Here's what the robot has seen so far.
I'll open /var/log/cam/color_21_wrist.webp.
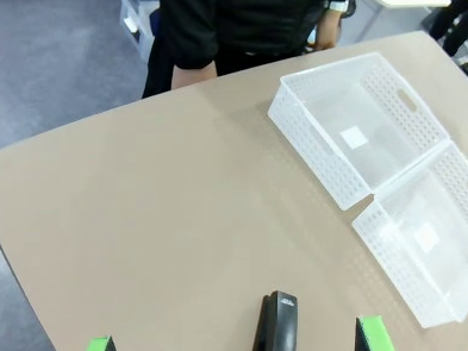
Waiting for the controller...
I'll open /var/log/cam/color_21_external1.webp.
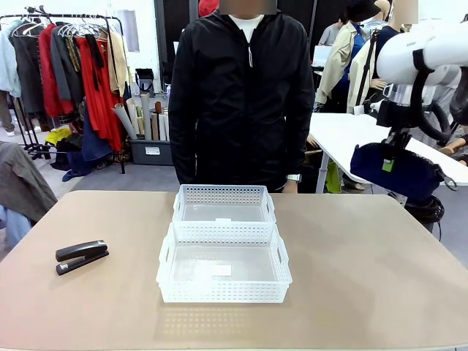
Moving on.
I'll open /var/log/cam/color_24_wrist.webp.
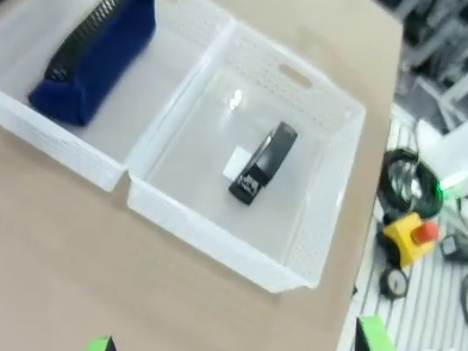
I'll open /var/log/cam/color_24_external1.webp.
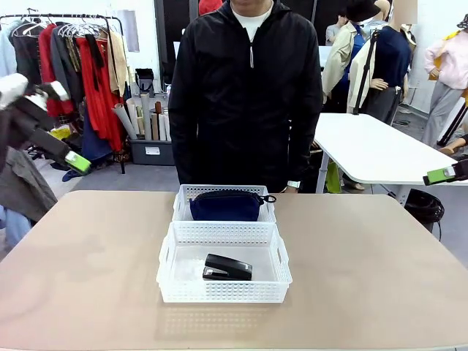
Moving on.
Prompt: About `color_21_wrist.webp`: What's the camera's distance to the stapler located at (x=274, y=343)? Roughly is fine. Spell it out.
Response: seventeen inches

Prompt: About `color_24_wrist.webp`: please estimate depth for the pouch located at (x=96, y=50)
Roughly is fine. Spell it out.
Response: seventeen inches

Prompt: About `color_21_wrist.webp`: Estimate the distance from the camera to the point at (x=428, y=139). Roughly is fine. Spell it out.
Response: thirty inches

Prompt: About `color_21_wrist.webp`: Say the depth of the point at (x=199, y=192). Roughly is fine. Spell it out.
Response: twenty-two inches

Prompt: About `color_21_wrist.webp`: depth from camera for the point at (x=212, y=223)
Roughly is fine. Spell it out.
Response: twenty-one inches

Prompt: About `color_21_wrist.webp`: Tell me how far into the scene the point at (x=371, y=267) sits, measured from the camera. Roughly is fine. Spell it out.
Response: twenty-three inches

